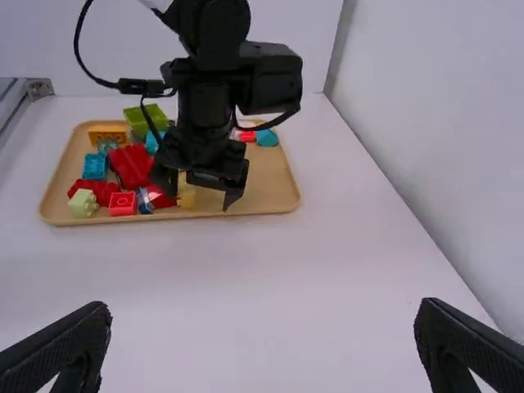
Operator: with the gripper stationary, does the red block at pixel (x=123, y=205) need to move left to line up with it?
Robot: no
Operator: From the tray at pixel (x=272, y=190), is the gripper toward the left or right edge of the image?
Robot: left
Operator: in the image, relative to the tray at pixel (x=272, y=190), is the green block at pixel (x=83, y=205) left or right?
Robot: left
